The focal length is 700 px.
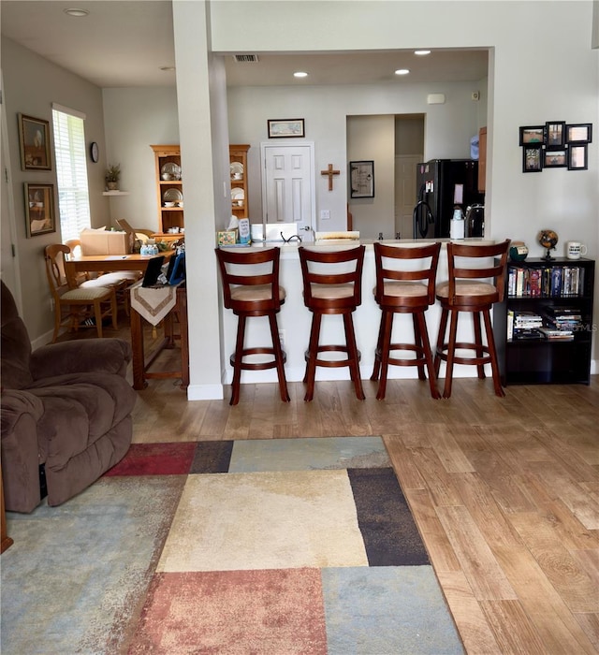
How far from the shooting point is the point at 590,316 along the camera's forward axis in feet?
15.5

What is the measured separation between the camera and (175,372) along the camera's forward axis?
4.97 metres

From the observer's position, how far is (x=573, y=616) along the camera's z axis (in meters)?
2.22

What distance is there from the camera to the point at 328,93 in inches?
332

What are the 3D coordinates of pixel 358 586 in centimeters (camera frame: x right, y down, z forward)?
(20, 89, 239)

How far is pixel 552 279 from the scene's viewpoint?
471 cm

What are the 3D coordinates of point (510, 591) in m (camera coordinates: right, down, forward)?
(0.71, 0.89, 2.36)

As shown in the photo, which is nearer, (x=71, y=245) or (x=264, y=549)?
(x=264, y=549)

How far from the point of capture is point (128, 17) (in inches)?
205

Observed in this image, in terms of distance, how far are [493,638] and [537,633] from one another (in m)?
0.14

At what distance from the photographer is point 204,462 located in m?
3.54

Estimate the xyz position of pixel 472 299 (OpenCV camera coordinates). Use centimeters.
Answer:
(111, -18, 449)

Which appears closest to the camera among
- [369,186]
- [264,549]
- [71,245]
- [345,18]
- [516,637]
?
[516,637]

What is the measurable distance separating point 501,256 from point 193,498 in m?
2.60

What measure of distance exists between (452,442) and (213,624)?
192 centimetres

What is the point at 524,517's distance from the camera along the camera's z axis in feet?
9.46

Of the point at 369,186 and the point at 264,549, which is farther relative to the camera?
the point at 369,186

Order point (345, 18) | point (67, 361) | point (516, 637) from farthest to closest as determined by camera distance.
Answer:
1. point (345, 18)
2. point (67, 361)
3. point (516, 637)

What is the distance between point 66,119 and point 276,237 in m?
3.42

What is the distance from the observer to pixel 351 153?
988cm

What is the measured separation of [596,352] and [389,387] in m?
1.58

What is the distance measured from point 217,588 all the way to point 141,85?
7465 mm

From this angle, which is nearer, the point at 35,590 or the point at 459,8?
the point at 35,590
